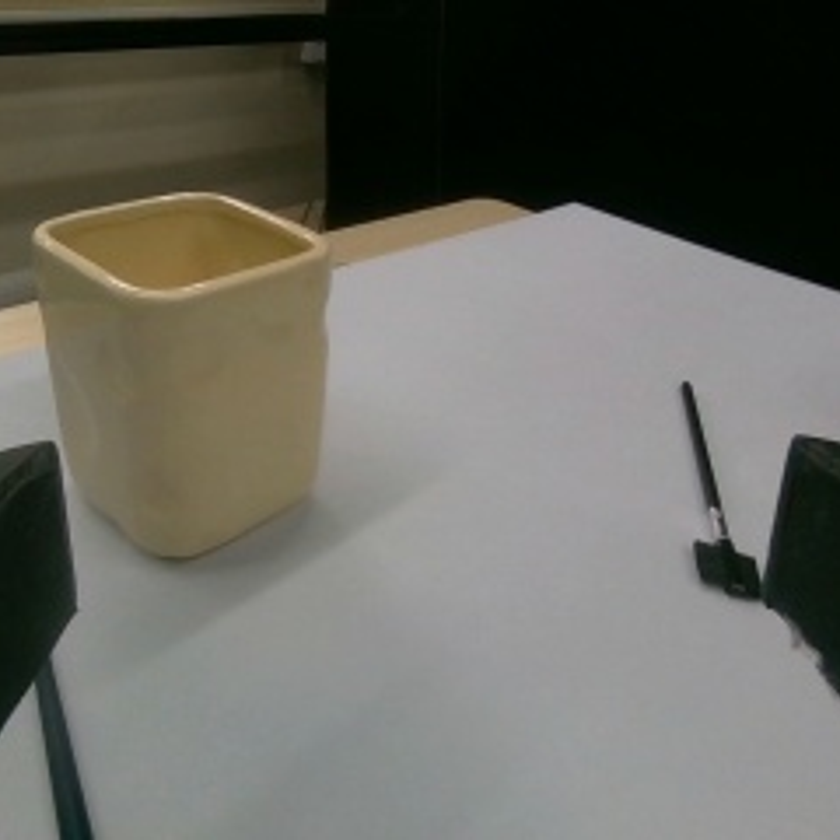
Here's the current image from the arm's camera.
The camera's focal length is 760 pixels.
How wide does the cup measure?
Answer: 0.099 metres
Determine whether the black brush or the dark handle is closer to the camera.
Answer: The dark handle
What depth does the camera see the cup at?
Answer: 0.233 metres
